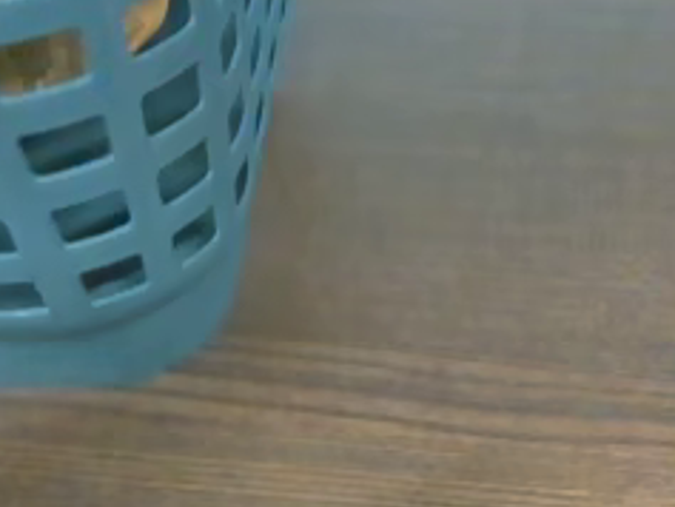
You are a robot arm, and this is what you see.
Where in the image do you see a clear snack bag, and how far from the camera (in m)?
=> can't see any clear snack bag
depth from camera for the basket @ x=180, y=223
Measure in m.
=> 0.264 metres
